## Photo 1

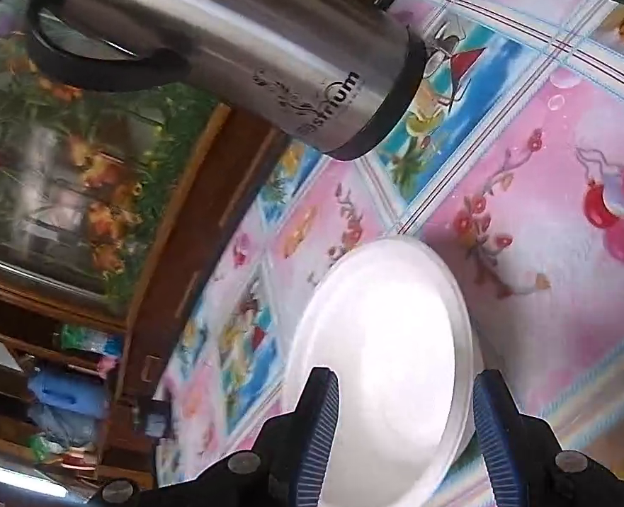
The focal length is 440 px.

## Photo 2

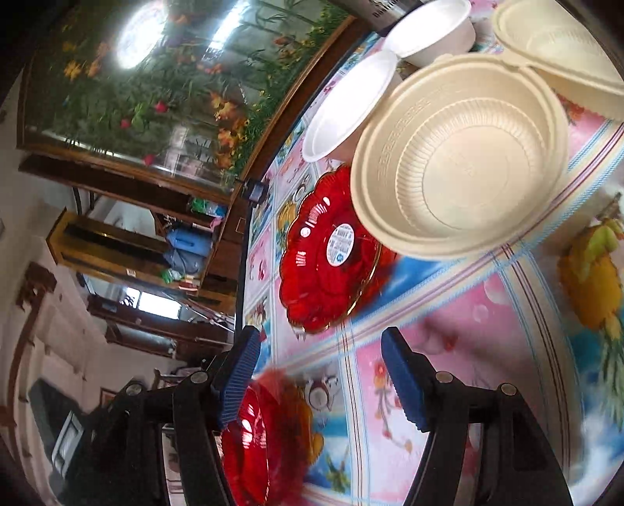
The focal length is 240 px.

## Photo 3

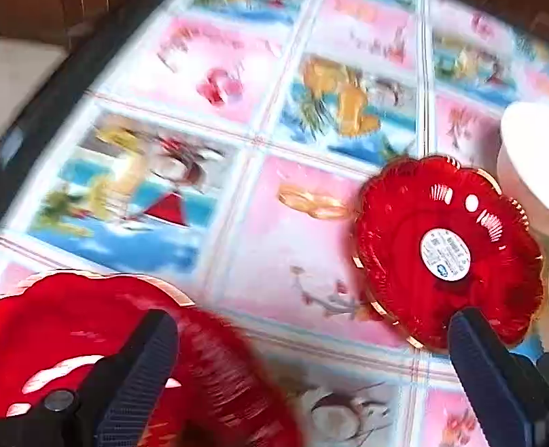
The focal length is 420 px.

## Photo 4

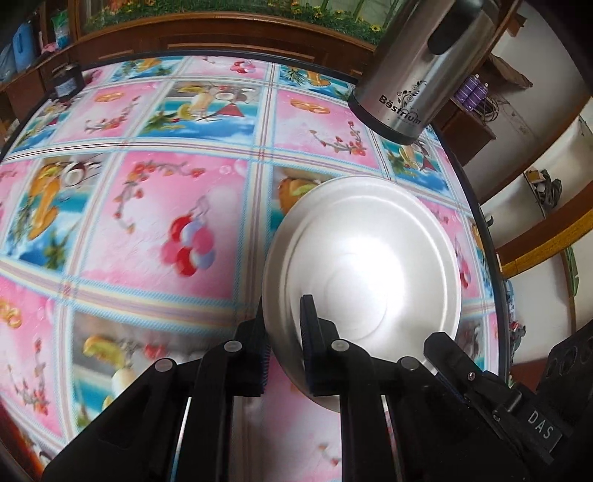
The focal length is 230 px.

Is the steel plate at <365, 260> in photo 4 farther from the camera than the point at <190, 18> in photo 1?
no
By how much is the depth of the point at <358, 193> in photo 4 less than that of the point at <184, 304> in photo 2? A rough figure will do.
2.02 m
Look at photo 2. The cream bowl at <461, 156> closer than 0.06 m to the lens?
no
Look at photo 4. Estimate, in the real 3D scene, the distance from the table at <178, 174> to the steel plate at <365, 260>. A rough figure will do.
0.16 m
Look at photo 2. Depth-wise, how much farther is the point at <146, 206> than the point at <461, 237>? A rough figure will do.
1.24 m
